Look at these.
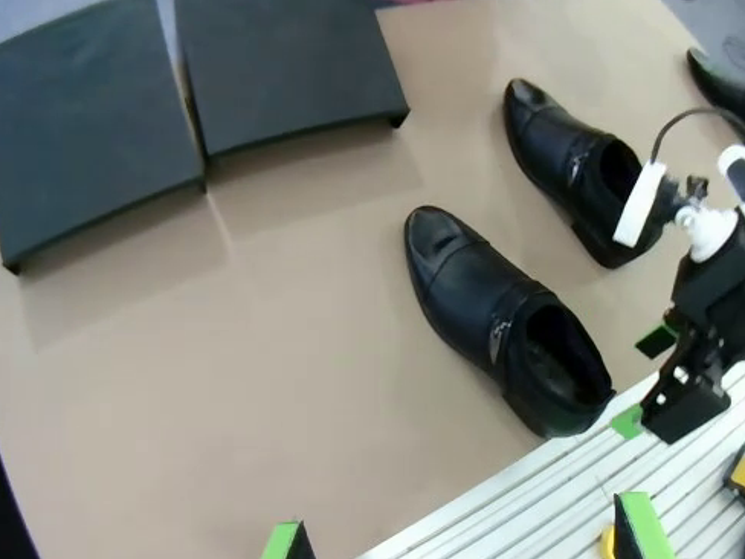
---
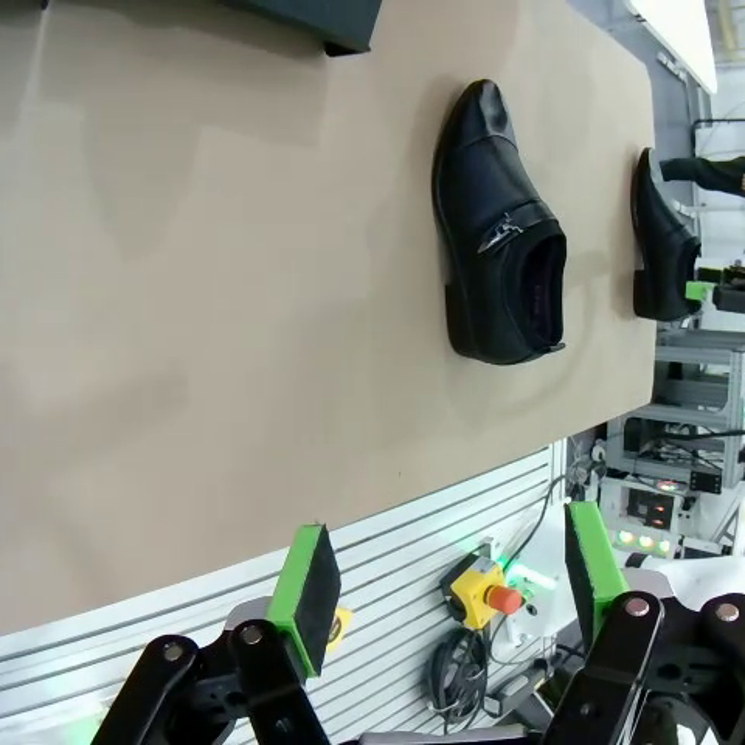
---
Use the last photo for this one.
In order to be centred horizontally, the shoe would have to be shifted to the left.
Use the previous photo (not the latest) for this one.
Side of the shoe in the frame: right.
